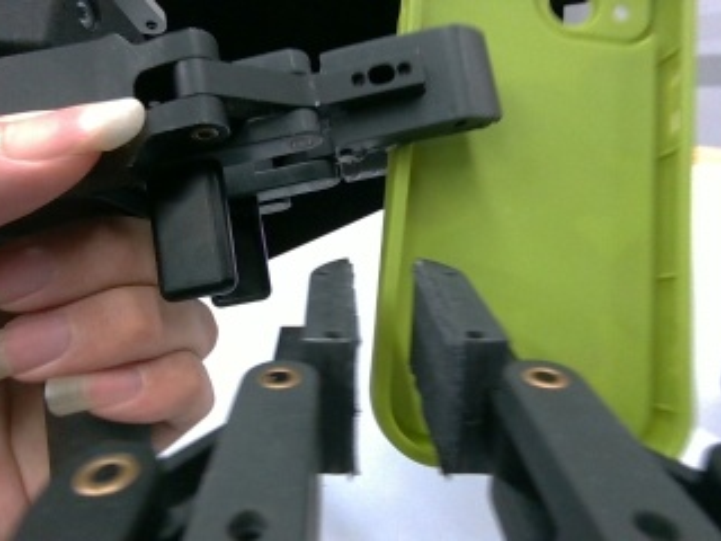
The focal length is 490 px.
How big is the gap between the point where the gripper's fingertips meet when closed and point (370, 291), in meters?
0.23

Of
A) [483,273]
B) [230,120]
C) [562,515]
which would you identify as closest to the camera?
[562,515]

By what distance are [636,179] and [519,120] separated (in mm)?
31

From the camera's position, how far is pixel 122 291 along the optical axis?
94mm

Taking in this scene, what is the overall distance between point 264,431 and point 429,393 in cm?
4.4

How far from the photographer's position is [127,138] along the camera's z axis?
0.07 m

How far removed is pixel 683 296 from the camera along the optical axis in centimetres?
10.3

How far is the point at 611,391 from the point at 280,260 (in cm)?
31.5

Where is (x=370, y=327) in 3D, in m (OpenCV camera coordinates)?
(0.006, 0.036, 0.304)

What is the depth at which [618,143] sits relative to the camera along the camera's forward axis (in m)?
0.12

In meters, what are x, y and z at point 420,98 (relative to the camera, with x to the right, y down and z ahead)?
(0.011, -0.033, 0.094)

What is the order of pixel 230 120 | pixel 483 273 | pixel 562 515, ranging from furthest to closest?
pixel 483 273 > pixel 230 120 > pixel 562 515

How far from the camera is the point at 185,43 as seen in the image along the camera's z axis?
0.241 ft

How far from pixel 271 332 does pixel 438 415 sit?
231mm

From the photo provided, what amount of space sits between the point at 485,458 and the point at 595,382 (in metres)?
0.05

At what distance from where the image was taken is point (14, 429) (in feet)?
0.34

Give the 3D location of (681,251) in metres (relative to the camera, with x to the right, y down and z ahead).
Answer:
(0.067, -0.004, 0.104)

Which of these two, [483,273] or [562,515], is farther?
[483,273]

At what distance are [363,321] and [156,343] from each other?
0.22 metres

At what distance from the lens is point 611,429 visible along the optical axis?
70mm

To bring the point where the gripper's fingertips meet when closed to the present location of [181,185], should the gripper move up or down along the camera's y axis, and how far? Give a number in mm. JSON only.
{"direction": "up", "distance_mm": 24}

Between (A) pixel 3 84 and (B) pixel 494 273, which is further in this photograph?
(B) pixel 494 273

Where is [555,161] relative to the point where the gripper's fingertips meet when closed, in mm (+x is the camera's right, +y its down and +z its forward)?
(41, -34, 3)

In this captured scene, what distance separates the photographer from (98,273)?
91 mm

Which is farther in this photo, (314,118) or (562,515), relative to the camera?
(314,118)

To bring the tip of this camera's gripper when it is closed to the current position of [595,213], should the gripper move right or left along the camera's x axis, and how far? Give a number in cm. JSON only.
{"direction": "right", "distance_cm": 5.0}

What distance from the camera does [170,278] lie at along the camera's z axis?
0.09 metres
